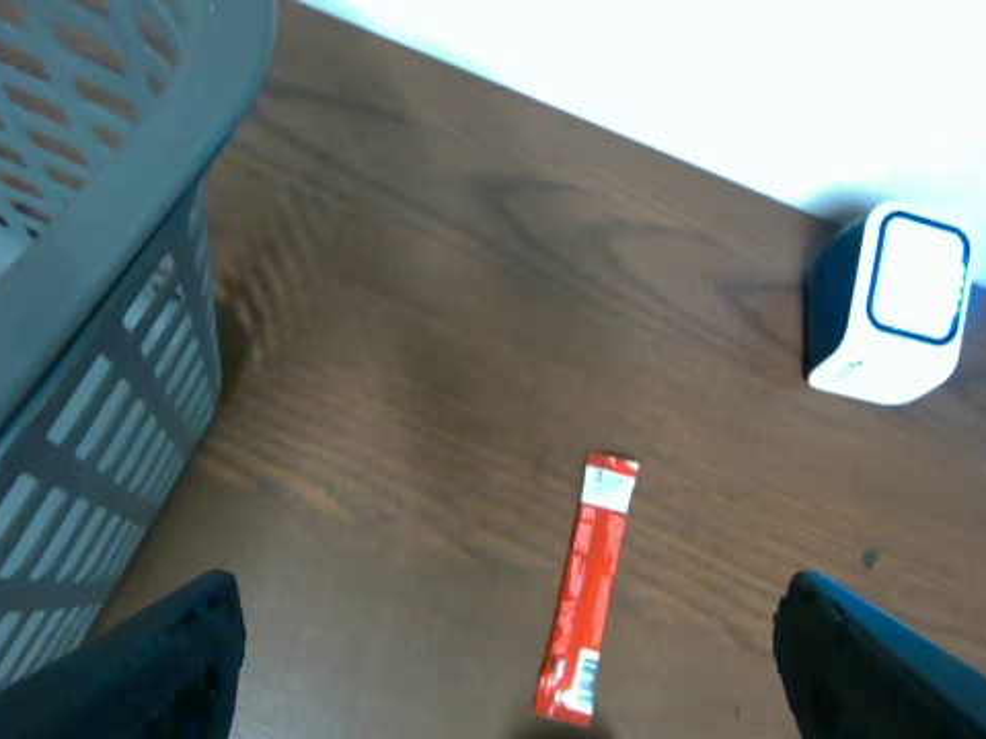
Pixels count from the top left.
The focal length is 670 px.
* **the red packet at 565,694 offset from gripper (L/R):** Right 3.3 centimetres.
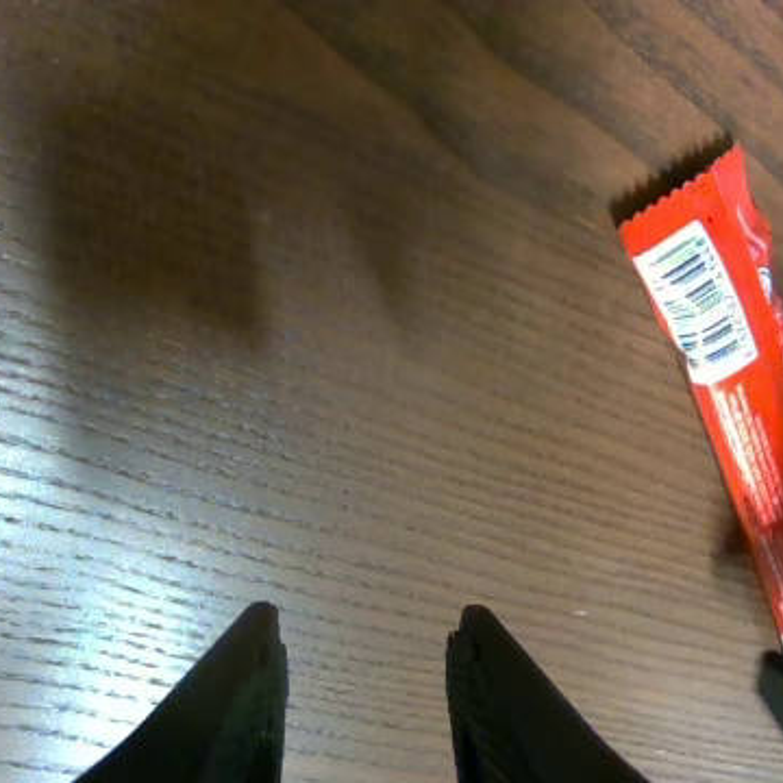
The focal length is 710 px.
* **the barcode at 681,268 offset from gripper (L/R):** Right 6.8 centimetres.
